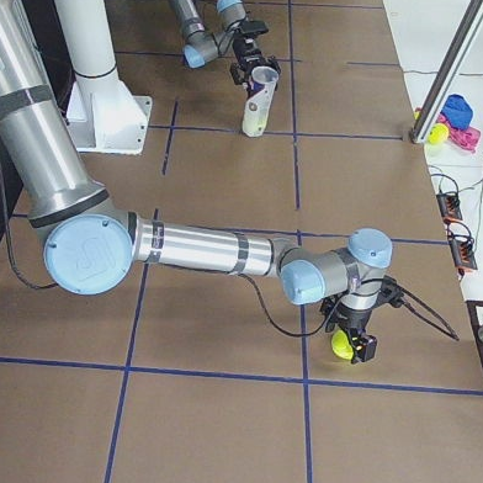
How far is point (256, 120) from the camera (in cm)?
139.2
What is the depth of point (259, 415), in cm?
96.6
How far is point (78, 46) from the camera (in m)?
1.196
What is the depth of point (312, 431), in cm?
95.1
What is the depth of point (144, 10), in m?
1.893
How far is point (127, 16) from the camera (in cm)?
187.1
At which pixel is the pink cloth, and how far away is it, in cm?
(468, 138), 158.1 cm
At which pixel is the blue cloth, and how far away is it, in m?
(457, 111), 1.671 m
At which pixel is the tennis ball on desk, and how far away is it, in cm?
(439, 134), 155.0 cm
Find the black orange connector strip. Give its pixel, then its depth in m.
(462, 249), 1.288 m
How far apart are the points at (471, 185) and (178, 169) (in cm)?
95.5
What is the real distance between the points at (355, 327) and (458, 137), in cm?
102.7
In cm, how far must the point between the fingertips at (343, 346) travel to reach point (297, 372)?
11.7
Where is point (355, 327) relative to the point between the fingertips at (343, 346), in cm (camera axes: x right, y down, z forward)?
-0.6, -6.4, -10.6
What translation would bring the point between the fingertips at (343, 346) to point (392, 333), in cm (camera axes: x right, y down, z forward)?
13.4, -1.8, 6.0
